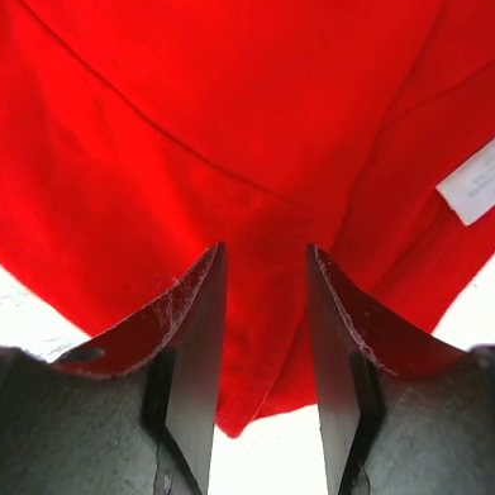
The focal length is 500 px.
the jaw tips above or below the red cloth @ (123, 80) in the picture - below
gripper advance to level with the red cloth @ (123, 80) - 2.9 centimeters
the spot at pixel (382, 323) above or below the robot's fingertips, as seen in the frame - below
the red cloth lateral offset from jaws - 3.8 centimeters left
